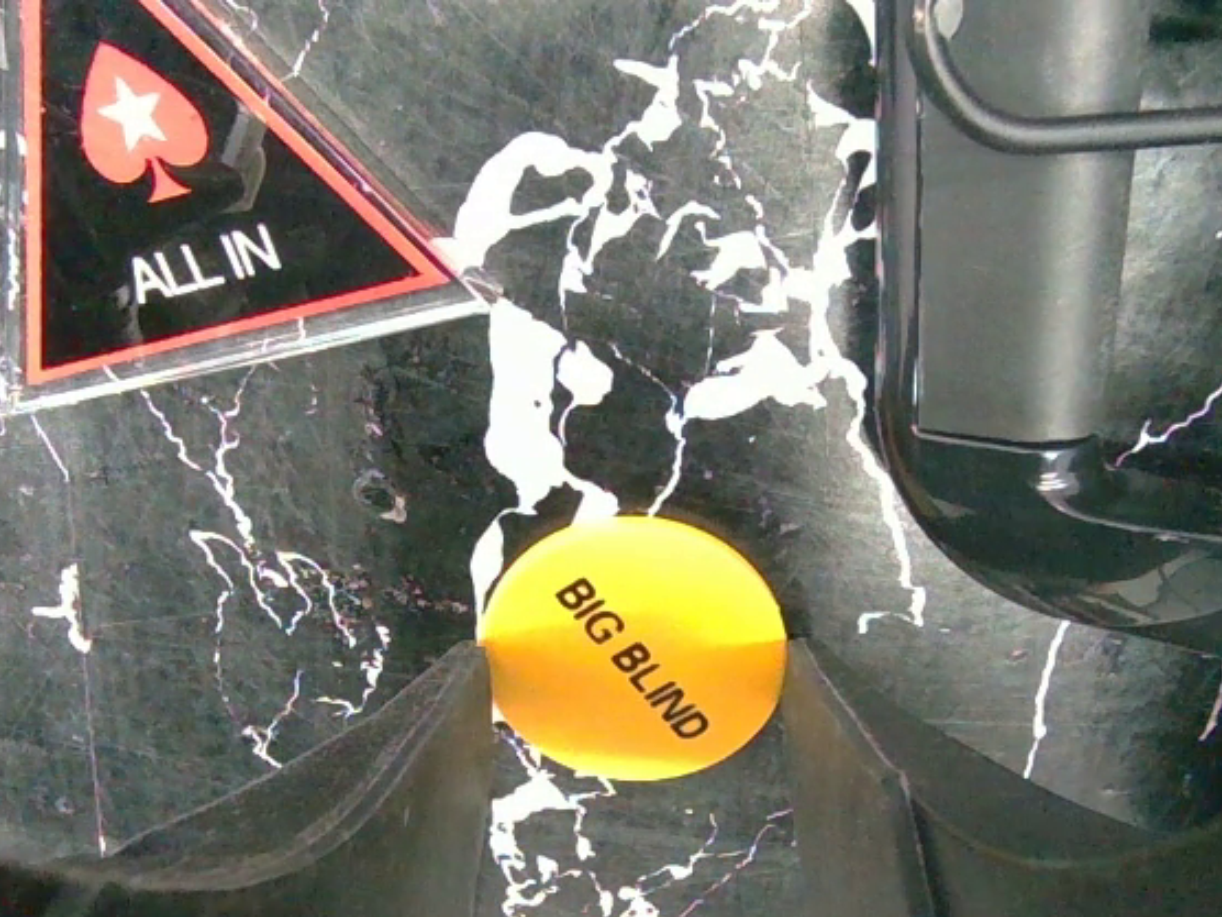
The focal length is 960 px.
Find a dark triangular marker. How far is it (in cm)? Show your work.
Location: (216, 231)
Edges: (27, 193), (379, 189)
Span in pixels = sqrt((379 - 27)**2 + (193 - 189)**2) = 352 px
Real span ~ 4.3 cm
Distance from the camera = focal length * real span / span in pixels = 960 * 4.3 / 352 = 11.7 cm
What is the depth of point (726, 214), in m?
0.121
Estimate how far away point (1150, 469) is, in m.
0.135
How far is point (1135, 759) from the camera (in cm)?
16.0
